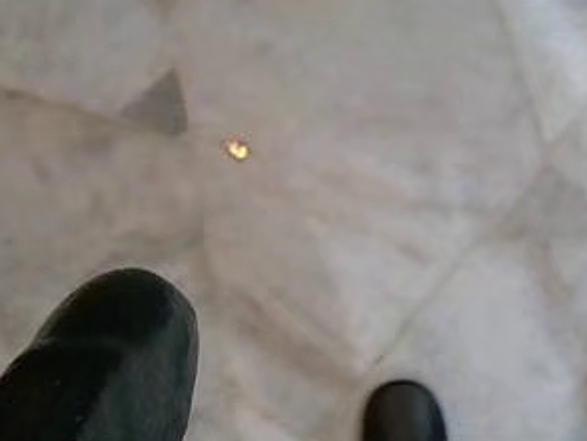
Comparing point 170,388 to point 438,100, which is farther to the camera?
point 438,100

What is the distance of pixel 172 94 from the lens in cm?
68.8

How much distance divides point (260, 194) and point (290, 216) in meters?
0.030

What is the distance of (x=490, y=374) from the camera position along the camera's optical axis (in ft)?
2.090

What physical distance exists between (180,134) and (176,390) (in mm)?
599

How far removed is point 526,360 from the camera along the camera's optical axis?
634 millimetres

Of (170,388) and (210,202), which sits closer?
(170,388)

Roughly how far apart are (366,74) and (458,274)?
0.180 metres

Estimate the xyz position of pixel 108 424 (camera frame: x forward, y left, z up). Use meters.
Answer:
(0.074, 0.016, -0.018)

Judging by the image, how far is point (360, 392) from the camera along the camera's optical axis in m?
0.648

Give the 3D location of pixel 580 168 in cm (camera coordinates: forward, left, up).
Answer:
(64.2, -23.4, 4.3)

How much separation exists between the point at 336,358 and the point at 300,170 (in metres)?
0.155

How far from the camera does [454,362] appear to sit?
0.641 m

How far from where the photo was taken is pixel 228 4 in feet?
2.257

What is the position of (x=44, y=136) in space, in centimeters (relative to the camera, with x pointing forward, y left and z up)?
(69.8, 20.0, 6.7)

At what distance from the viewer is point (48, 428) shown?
69 millimetres

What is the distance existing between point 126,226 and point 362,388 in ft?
0.761

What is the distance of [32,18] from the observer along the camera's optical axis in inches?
27.84

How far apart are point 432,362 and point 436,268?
7.6 cm

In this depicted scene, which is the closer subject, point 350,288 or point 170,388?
point 170,388

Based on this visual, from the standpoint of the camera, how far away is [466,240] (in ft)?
2.127
